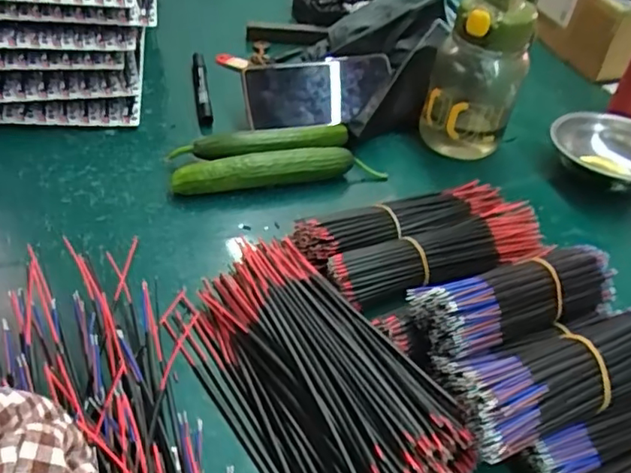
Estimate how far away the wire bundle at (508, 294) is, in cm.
40.3
